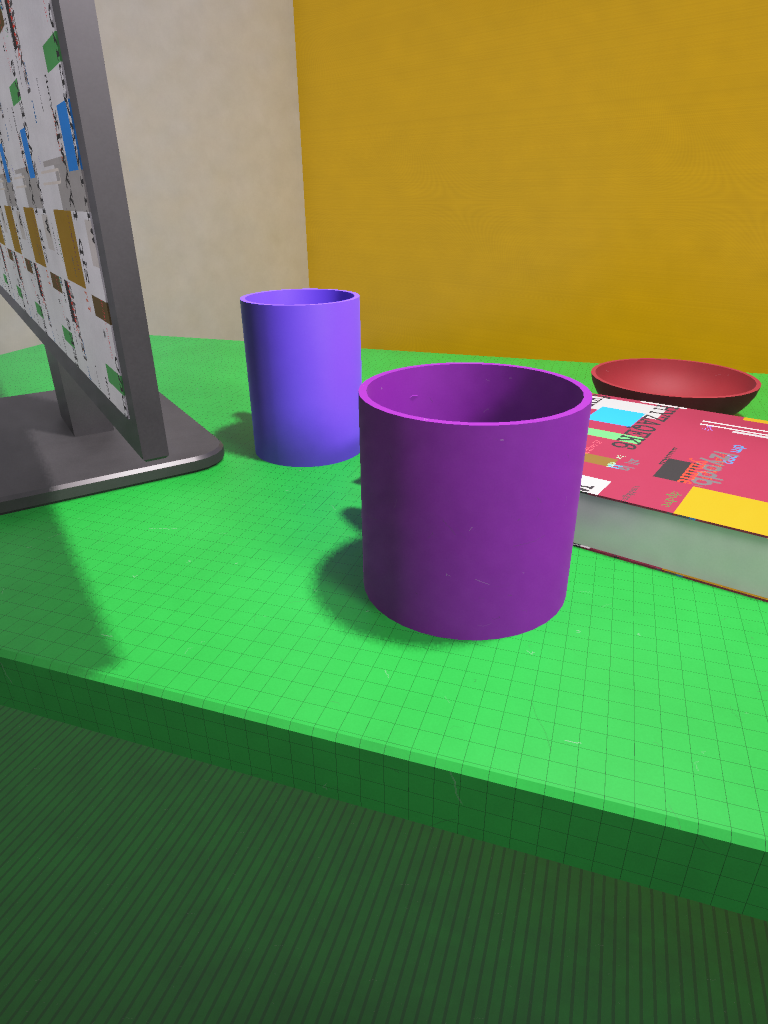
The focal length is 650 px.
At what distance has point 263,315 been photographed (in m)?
0.371

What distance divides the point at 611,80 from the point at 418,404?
3296 millimetres

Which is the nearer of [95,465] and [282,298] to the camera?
[95,465]

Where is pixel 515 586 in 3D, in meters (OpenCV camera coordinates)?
(0.048, 0.027, 0.240)

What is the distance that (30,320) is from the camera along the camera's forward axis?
0.394 meters

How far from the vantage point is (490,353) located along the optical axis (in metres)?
3.724

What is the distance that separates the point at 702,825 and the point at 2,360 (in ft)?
2.435

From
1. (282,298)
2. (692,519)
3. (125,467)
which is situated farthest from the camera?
(282,298)

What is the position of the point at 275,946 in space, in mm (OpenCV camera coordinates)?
(-176, 705, 1058)

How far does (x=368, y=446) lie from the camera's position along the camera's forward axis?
0.790ft

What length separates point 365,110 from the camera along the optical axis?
12.300 ft

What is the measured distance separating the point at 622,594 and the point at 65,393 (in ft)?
1.165

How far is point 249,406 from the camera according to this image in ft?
1.721

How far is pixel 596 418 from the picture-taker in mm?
395

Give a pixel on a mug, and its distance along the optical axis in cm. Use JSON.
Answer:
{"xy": [470, 495], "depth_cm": 22.1}

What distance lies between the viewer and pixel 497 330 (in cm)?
364.4

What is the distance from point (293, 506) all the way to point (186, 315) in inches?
154.14

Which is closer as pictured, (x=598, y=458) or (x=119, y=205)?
(x=119, y=205)
